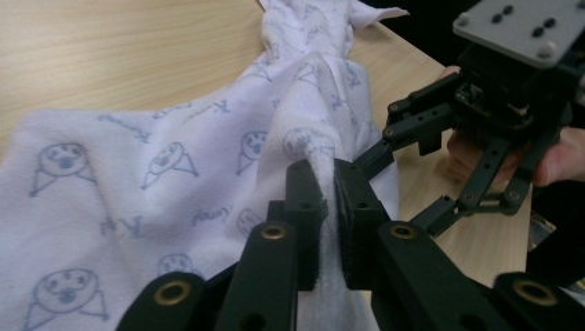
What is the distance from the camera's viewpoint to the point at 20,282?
107 millimetres

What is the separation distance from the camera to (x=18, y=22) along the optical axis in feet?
0.727

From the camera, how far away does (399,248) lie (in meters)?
0.063

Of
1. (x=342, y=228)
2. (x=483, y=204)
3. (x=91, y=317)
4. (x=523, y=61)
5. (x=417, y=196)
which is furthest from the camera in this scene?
(x=417, y=196)

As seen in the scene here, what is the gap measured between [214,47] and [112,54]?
90mm

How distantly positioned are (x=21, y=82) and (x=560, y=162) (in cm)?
35.3

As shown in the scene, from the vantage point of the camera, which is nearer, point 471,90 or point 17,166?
point 17,166

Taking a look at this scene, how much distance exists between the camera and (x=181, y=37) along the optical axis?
0.280 meters

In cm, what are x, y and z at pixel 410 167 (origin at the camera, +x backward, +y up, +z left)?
(-27.6, -0.2, -10.8)

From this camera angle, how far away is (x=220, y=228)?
6.52 inches

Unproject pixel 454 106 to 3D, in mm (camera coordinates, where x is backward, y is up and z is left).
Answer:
(-211, 42, -115)

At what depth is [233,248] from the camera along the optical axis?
6.05 inches

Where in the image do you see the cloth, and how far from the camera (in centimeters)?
(171, 171), 16.6 centimeters

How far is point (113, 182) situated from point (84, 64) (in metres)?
0.126

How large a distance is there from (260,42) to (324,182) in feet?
0.881

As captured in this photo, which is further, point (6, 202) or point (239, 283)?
point (6, 202)

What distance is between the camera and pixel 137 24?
0.886 ft

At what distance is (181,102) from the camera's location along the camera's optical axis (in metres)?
0.228
